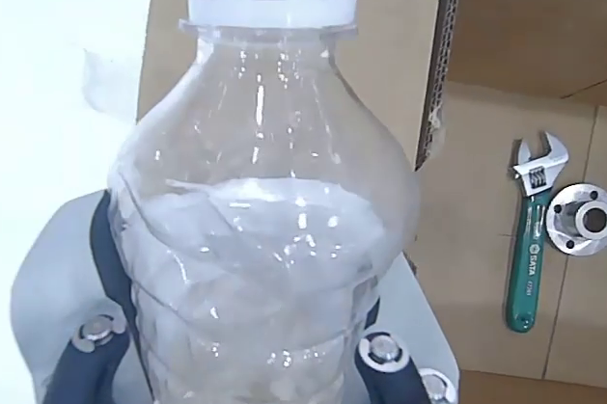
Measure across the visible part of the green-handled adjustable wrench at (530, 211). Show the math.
True size ≈ 15.5 cm
Opposite edges: (508, 326), (546, 132)
Size in pixels = √((546 − 508)² + (326 − 132)²) = 198 px
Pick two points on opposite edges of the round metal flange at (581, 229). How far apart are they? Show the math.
True size ≈ 5.6 cm
Opposite edges: (581, 183), (581, 255)
Size in pixels = 255 − 183 = 72 px
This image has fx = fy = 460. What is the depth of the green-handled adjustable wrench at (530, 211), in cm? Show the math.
Distance = focal length × true size / size in pixels = 460 × 15.5 / 198 = 36.0 cm
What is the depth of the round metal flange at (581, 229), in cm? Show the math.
Distance = focal length × true size / size in pixels = 460 × 5.6 / 72 = 35.8 cm
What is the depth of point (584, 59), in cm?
27.3
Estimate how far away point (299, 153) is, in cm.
8.5
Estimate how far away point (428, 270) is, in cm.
36.0
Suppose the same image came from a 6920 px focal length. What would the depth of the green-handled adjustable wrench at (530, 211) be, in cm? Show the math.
Distance = focal length × true size / size in pixels = 6920 × 15.5 / 198 = 541.7 cm
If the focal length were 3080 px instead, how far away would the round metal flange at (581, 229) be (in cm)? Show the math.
Distance = focal length × true size / size in pixels = 3080 × 5.6 / 72 = 239.6 cm
